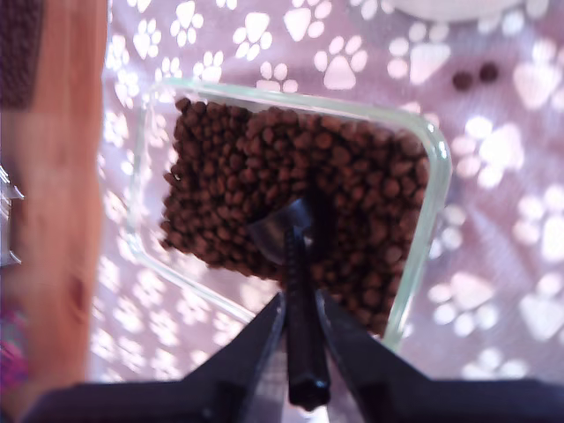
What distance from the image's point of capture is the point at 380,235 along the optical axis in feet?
0.587

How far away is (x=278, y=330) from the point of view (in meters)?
0.104

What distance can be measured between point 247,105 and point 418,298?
144 mm

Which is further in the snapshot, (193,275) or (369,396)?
(193,275)

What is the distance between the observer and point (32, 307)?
485 mm

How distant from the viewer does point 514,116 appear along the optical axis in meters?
0.188

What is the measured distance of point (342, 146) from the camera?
0.182 metres

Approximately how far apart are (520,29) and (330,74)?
3.89 inches

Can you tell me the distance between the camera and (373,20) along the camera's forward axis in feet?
0.729

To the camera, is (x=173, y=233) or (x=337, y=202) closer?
(x=337, y=202)

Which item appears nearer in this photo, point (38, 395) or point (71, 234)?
point (71, 234)

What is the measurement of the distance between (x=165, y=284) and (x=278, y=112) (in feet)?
0.668

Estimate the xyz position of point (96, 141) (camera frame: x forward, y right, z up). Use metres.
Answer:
(0.387, -0.185, 0.072)

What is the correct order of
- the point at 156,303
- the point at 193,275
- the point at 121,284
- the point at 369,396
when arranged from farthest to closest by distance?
the point at 121,284 → the point at 156,303 → the point at 193,275 → the point at 369,396

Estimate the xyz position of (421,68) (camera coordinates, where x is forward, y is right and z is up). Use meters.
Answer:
(0.209, 0.070, 0.077)

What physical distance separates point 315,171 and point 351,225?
32 millimetres

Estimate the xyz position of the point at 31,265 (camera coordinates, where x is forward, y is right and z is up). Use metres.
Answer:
(0.479, -0.307, -0.059)

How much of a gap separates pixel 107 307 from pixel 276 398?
13.17 inches

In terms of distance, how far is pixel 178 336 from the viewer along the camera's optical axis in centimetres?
33.4

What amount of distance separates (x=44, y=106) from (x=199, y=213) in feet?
1.003

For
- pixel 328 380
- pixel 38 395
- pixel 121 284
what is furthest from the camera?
pixel 38 395

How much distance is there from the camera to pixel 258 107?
0.221 metres

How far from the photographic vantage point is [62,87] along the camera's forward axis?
0.414 m
